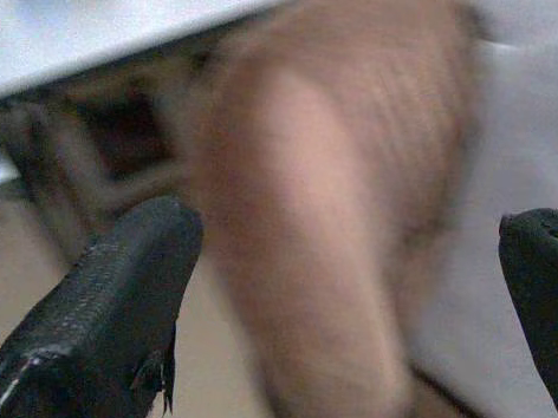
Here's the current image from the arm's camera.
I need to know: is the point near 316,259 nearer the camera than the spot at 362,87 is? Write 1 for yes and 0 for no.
1
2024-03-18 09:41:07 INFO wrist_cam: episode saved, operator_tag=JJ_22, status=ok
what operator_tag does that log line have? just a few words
JJ_22
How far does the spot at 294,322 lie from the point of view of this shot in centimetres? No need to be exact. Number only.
41
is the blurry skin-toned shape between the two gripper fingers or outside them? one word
between
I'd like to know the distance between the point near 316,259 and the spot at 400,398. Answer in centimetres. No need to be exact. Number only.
18
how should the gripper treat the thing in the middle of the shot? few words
don't grip it, may be a person
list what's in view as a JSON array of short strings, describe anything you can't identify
["two black gripper fingers", "blurry skin-toned shape, maybe an arm or leg", "white surface at top left", "pale grey area on the right", "beige floor-like area"]
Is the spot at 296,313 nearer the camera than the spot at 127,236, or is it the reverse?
spot at 127,236
